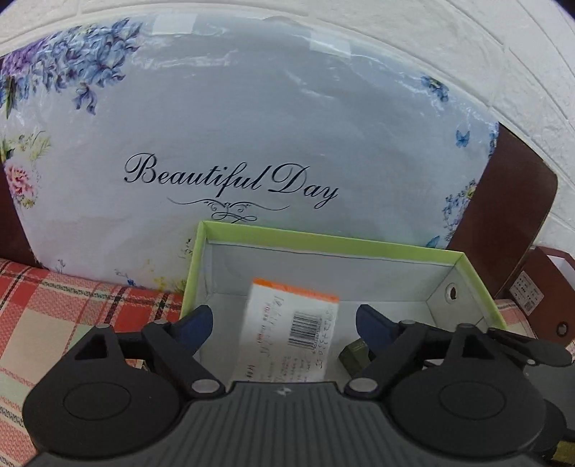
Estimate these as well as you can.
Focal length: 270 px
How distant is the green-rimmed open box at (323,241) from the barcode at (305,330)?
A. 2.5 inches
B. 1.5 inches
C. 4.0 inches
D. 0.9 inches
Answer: C
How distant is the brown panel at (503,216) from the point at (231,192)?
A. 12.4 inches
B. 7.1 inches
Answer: A
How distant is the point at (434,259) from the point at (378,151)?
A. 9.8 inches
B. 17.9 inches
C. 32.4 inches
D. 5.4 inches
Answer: D
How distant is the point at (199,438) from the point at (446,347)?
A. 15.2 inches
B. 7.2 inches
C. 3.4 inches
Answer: C
